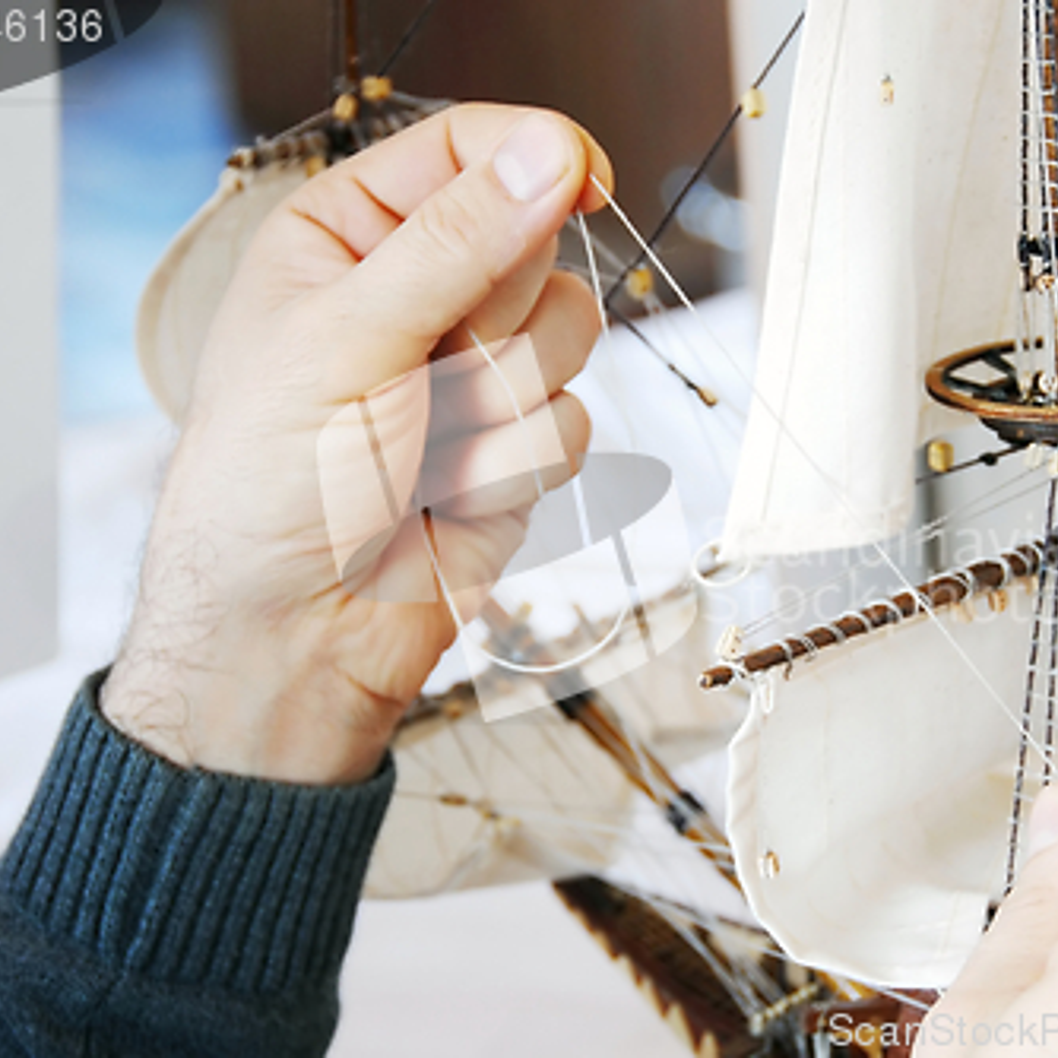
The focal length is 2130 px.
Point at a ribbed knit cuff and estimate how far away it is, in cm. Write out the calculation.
Pixel: (191, 863)
Edges: (23, 825), (356, 901)
Apparent size = sqrt((356 - 23)^2 + (901 - 825)^2) = 342 px
Actual size ≈ 7.8 cm
Distance from the camera = focal length * actual size / apparent size = 2130 * 7.8 / 342 = 48.6 cm
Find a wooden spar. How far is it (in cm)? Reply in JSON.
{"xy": [1034, 555], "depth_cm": 48.1}
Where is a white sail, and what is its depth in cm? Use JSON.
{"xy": [945, 745], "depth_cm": 50.5}
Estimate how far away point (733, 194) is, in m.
0.572
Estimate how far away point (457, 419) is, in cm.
42.2
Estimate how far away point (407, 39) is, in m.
0.557
